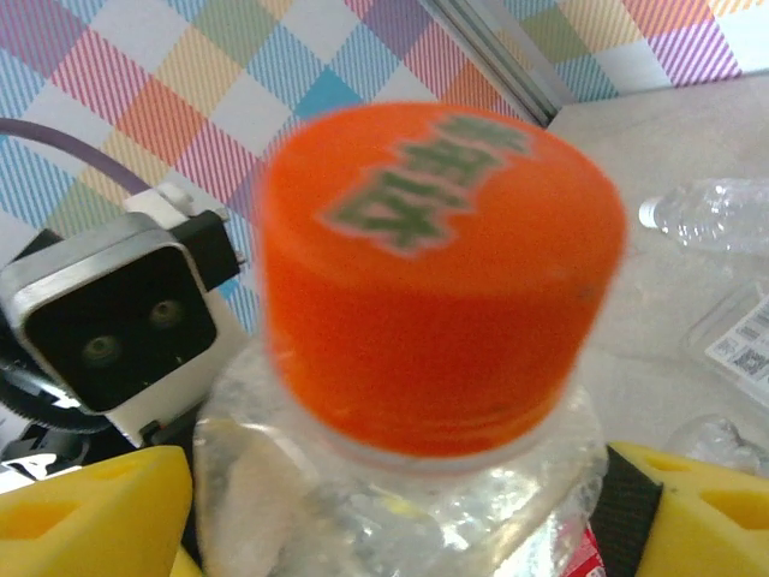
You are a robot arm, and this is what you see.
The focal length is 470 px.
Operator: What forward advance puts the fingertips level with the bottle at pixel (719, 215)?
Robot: 0.314 metres
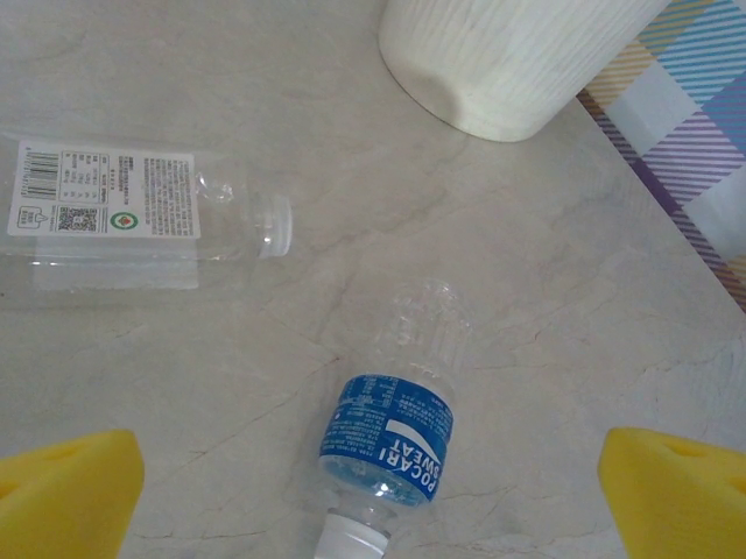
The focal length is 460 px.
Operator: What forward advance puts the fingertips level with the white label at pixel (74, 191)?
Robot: 0.160 metres
